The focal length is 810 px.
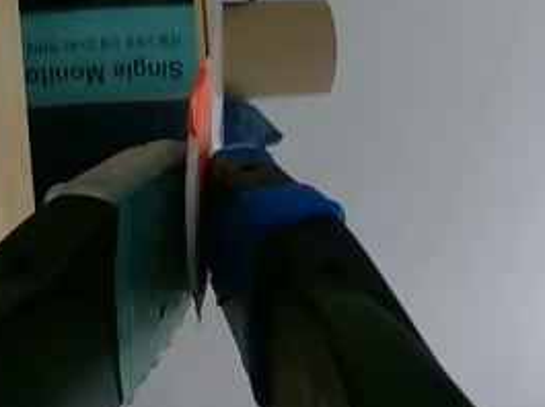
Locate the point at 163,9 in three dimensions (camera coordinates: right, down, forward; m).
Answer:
(-0.078, -0.140, 0.571)

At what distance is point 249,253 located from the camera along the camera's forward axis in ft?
0.331

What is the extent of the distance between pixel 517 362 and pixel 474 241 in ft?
1.572

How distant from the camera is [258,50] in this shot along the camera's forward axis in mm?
609

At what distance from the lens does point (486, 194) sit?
1.407 metres

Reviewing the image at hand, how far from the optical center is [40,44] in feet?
1.834

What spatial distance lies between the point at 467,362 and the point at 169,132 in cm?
145.6

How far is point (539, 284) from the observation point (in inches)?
63.67

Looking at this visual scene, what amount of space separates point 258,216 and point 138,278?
18 mm

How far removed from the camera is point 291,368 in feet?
0.303

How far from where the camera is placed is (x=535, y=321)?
1719mm

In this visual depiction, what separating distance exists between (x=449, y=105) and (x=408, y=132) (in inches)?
3.26

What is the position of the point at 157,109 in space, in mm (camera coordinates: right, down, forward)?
(-79, -65, 554)

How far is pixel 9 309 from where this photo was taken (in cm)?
8.0

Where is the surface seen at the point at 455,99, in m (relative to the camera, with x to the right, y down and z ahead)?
(0.283, -0.161, 1.237)

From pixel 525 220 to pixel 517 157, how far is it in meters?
0.175

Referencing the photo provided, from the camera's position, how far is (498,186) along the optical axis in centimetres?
139.2
